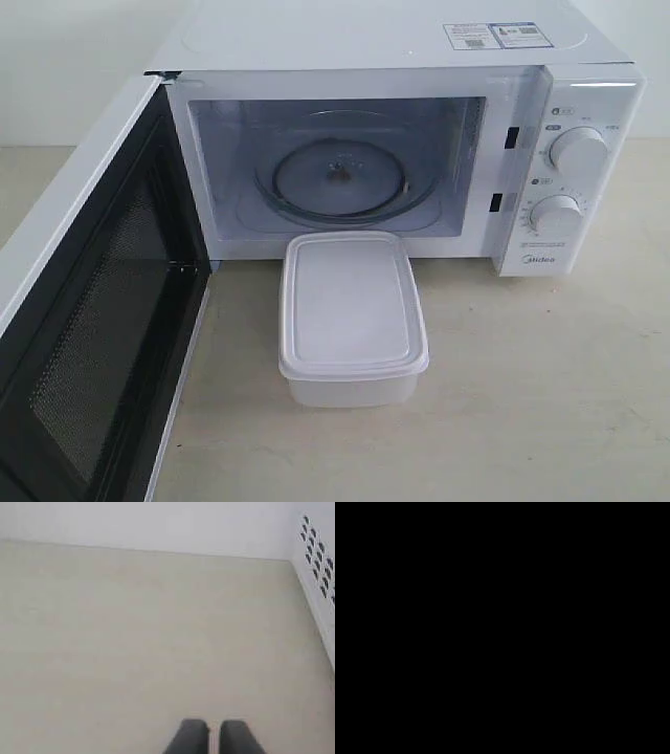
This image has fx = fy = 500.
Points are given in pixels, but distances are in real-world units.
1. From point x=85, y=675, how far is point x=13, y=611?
roughly 5.3 in
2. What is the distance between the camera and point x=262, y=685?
roughly 17.2 in
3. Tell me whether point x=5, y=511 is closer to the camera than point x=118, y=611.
no
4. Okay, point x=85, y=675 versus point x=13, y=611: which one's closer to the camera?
point x=85, y=675
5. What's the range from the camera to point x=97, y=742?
roughly 14.8 in
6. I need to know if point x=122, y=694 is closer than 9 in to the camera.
no
